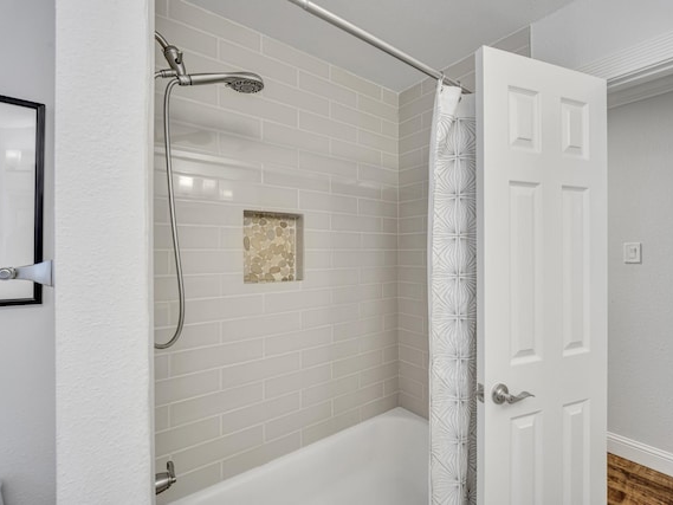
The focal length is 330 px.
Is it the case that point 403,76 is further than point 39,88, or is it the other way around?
point 403,76

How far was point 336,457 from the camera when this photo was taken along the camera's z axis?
5.84 feet

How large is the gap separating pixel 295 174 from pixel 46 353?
1226 millimetres

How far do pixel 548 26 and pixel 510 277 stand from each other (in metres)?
1.26

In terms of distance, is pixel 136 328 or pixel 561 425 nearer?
pixel 136 328

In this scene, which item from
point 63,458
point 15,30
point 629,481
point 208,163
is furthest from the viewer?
point 629,481

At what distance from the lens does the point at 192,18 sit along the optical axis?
144cm

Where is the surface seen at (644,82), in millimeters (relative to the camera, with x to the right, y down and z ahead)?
(1248, -691, 1335)

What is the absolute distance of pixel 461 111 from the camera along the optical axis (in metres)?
1.33

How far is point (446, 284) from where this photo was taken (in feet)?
4.24

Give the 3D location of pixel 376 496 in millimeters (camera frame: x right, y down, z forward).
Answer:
(221, 1328, 1798)

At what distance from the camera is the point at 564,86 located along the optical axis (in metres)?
1.24

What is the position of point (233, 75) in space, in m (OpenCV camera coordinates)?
(-0.36, -0.63, 1.17)

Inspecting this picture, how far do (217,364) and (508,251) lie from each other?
130cm

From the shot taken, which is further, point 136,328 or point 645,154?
point 645,154

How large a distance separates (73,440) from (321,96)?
1.82 m

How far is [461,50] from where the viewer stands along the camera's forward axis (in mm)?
1804

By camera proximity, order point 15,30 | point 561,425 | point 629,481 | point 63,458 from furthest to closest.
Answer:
point 629,481 → point 561,425 → point 15,30 → point 63,458

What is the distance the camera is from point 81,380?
48 cm

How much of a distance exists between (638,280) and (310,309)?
2.08 m

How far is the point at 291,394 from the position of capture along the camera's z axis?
1.74 meters

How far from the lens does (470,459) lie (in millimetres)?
1360

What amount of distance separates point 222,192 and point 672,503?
8.96 ft
